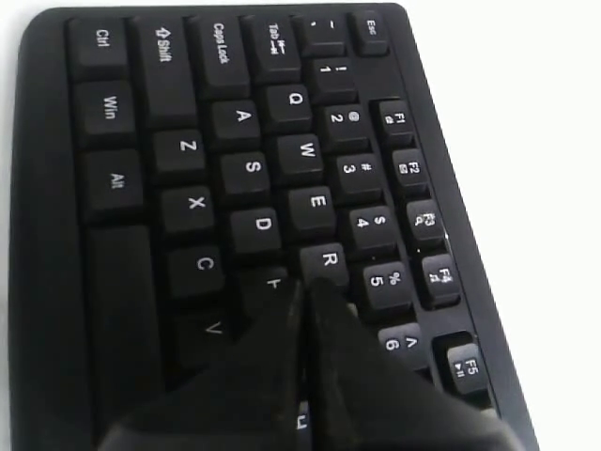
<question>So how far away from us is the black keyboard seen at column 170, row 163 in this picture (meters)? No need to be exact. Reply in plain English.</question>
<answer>Somewhere near 0.14 m.</answer>
